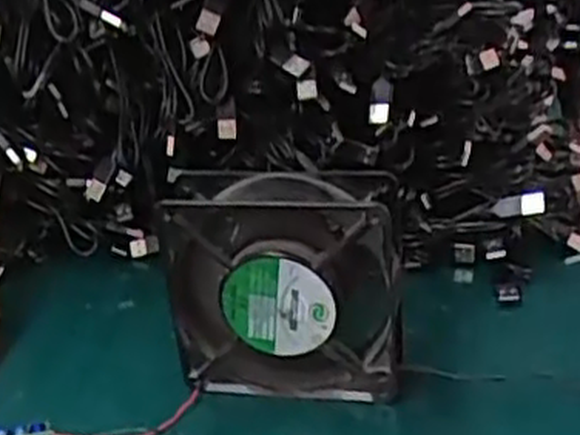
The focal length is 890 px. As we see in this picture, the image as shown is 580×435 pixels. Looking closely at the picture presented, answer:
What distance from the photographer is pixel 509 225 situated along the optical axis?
1.862 ft

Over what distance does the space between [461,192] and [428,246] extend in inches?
1.96

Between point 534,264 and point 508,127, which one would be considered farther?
point 508,127

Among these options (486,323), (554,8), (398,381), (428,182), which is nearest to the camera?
(398,381)

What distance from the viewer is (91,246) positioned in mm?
618

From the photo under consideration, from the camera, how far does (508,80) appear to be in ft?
2.085

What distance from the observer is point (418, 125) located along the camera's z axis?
599mm

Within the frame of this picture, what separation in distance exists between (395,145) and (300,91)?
0.245 feet

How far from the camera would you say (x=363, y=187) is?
45.4 cm

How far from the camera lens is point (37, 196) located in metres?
0.630

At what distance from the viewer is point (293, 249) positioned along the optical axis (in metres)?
0.448

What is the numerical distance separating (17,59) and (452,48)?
280mm

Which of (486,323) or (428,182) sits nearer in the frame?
(486,323)

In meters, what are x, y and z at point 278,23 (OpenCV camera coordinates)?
(-0.007, -0.115, 0.540)

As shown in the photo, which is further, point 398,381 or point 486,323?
point 486,323

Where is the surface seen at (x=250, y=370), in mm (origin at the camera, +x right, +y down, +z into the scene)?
(-22, 85, 487)

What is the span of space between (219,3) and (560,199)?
0.263 m

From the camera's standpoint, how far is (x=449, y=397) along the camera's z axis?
18.31 inches

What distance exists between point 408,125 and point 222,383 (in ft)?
0.684

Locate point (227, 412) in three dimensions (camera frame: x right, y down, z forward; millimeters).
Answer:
(-35, 111, 498)

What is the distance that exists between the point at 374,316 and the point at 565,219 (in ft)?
0.490

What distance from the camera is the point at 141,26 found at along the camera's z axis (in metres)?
0.571

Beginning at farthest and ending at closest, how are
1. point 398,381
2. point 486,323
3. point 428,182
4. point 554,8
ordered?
point 554,8 → point 428,182 → point 486,323 → point 398,381
